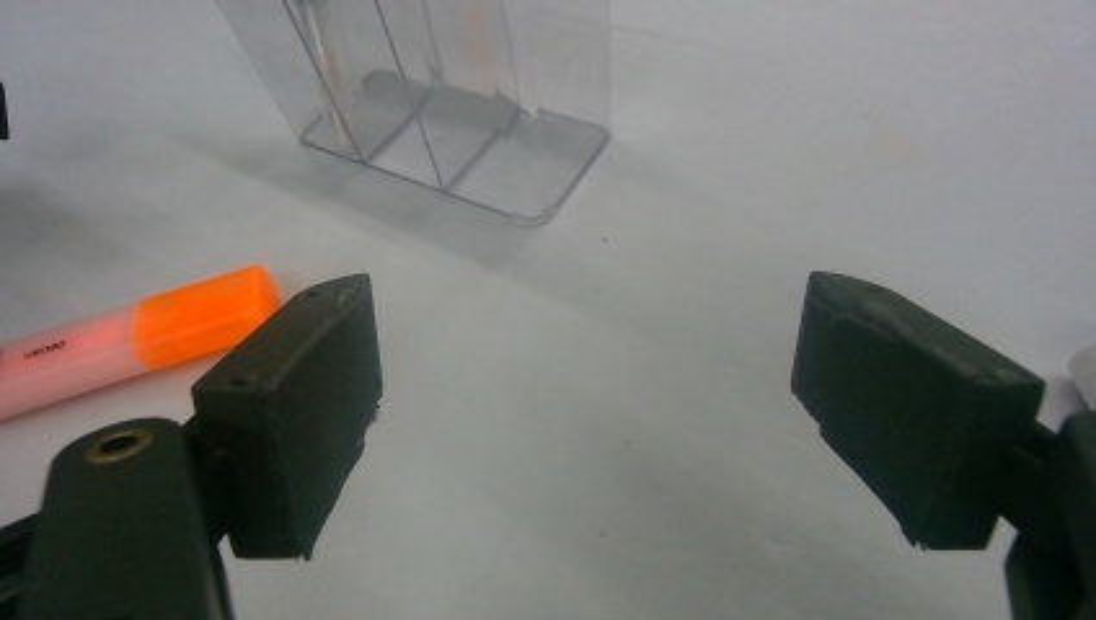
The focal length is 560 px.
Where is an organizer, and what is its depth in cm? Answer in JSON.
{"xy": [445, 91], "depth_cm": 16.7}
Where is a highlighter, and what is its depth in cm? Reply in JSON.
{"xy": [187, 321], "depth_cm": 17.1}
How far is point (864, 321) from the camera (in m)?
0.081
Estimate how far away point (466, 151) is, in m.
0.186
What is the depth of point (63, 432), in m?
0.171
